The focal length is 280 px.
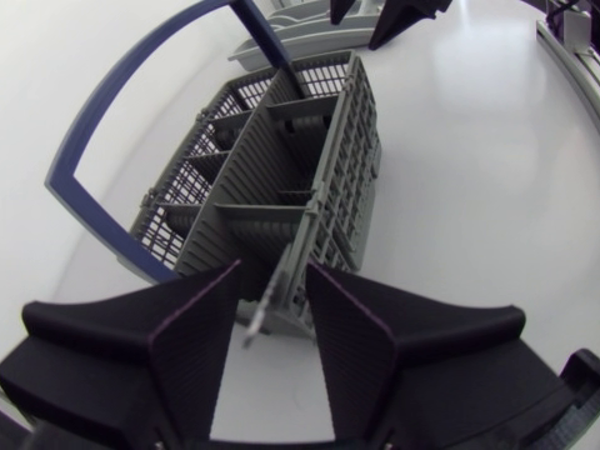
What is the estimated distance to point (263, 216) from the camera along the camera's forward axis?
166 millimetres

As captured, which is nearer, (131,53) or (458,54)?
(131,53)

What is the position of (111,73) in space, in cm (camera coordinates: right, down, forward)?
(-9.3, -7.5, 10.3)

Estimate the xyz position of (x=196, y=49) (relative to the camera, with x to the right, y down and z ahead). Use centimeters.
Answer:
(-33.0, -57.5, 75.5)

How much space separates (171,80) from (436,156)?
0.757 metres

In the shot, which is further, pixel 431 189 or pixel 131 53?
pixel 431 189

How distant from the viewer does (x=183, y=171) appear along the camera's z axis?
0.234m

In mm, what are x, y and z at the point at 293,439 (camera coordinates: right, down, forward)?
(-1, 170, 177)

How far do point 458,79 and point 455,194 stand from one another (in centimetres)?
19.4

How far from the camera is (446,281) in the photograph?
7.89 inches

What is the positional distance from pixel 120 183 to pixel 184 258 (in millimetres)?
522

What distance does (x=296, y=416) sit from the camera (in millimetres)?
187

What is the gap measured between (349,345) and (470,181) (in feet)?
0.765

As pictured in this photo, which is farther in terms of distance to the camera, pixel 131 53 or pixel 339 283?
pixel 131 53

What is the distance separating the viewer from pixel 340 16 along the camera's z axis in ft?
0.885

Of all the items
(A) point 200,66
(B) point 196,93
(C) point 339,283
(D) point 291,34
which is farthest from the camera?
(A) point 200,66

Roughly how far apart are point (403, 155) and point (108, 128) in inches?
25.43

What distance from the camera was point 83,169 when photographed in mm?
496

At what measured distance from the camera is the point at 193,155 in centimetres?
24.0

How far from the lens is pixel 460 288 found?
0.633ft

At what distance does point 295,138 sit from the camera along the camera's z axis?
23.5cm

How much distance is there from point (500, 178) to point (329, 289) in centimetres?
23.4

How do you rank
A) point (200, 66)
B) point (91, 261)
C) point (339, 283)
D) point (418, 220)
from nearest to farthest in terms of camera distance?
point (339, 283)
point (418, 220)
point (91, 261)
point (200, 66)
